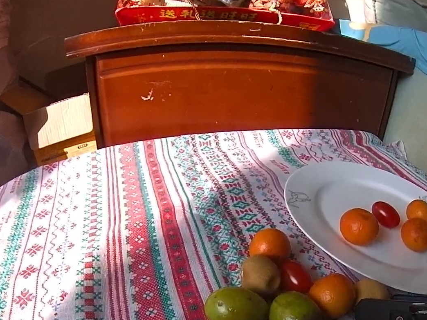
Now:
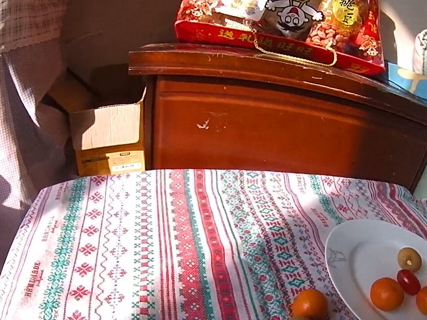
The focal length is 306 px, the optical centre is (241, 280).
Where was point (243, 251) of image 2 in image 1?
[195, 206]
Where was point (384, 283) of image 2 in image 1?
[354, 214]
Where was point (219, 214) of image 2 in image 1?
[170, 177]
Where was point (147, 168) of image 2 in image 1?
[97, 148]
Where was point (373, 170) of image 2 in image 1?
[334, 118]
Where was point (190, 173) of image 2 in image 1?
[140, 144]
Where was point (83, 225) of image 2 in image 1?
[35, 211]
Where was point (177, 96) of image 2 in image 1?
[117, 73]
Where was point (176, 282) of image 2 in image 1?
[124, 244]
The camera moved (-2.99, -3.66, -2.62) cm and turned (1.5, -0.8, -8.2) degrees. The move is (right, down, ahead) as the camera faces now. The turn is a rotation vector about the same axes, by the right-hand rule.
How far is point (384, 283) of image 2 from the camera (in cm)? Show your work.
Match in image 1: (354, 214)
Lens distortion: too large to triangulate
Estimated depth ≈ 25.7 cm
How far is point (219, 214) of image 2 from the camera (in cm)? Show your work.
Match in image 1: (170, 177)
Lens distortion: too large to triangulate
Estimated depth ≈ 33.1 cm
